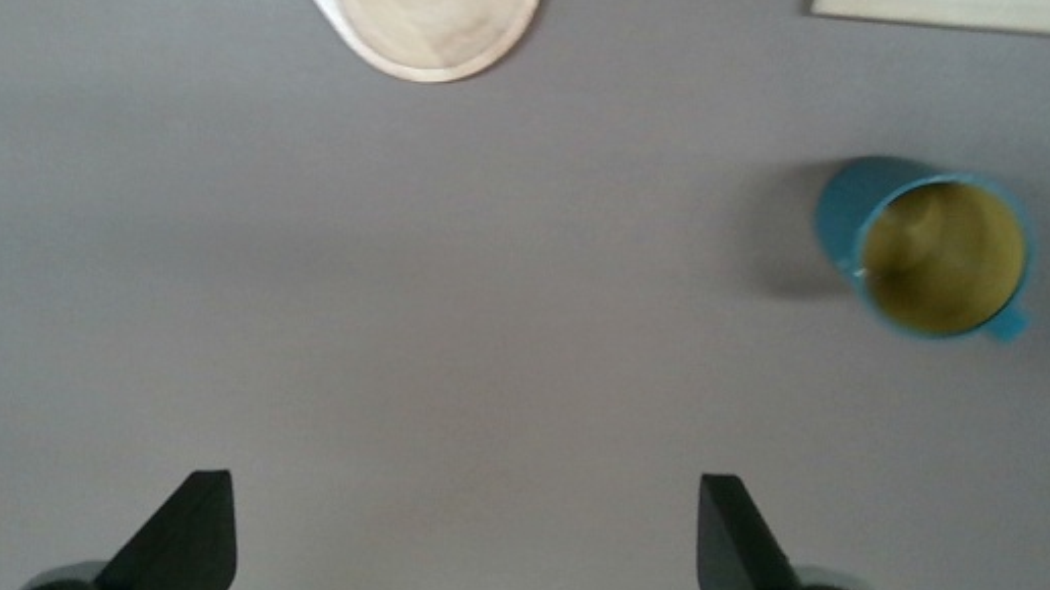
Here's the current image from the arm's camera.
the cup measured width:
4 inches
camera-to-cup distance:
18 inches
